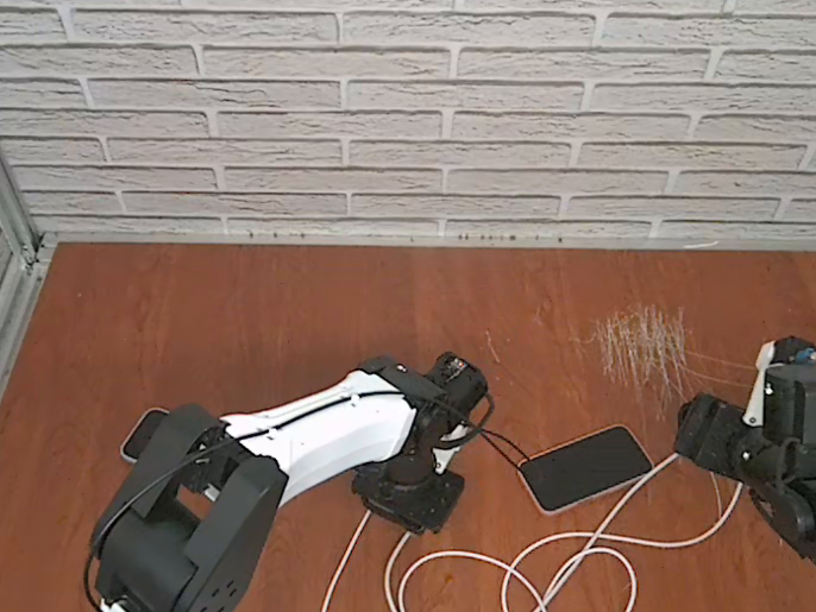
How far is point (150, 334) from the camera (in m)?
1.128
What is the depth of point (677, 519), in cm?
96.6
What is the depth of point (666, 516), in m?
0.969
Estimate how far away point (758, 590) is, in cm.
91.6
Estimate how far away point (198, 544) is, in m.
0.533
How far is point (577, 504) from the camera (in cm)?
96.8
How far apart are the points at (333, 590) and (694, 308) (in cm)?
61.6
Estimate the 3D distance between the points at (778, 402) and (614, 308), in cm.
45.8
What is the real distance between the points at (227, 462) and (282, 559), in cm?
39.9
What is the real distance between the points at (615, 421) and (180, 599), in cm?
66.0
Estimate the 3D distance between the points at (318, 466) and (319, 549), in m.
0.344
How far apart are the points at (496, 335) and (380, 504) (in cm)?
34.3
